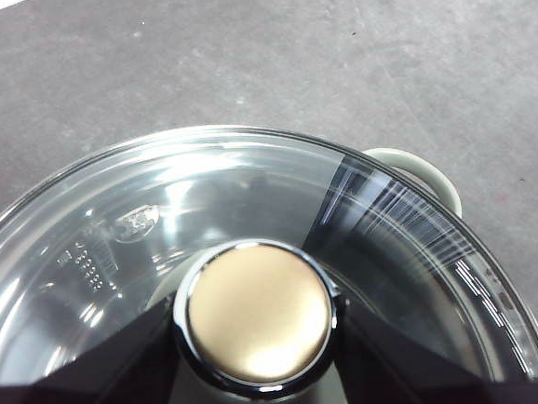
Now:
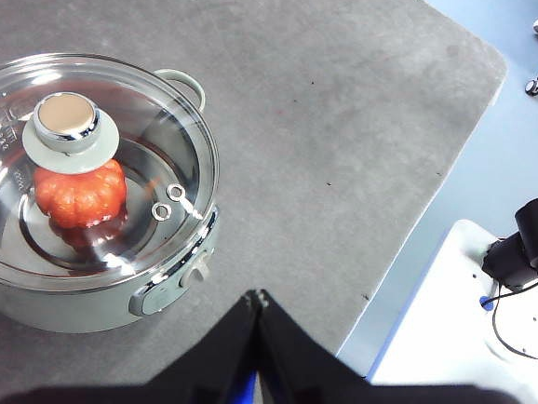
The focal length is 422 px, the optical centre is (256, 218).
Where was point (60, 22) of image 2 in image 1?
[182, 74]
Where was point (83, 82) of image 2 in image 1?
[243, 174]
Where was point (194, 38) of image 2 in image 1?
[359, 90]
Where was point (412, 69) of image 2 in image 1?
out of view
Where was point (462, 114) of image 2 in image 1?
out of view
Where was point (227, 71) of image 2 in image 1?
[412, 135]
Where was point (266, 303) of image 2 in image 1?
on the gripper
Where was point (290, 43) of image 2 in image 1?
[496, 93]
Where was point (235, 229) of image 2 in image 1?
out of view
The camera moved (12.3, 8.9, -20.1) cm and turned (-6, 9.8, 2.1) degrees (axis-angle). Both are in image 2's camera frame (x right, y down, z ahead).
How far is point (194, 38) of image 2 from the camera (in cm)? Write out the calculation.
Same point in image 1: (359, 90)
Lens distortion: small
Corrected for the turn = (359, 90) rotated by (6, -9.8, -2.1) degrees = (282, 42)
Disparity in x = 282 - 194 = 88 px
Pixels from centre = 282 - 256 = 26 px
Depth = (focal length × move right - pixels from centre × move ahead) / disparity = (422 × 12.3 - 26 × (-20.1)) / 88 = (5190.6 - (-522.6)) / 88 = 5713.2 / 88 = 64.9 cm
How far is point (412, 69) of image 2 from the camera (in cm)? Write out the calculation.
Same point in image 1: out of view, so can't triangulate
Estimated depth ≈ 73.5 cm
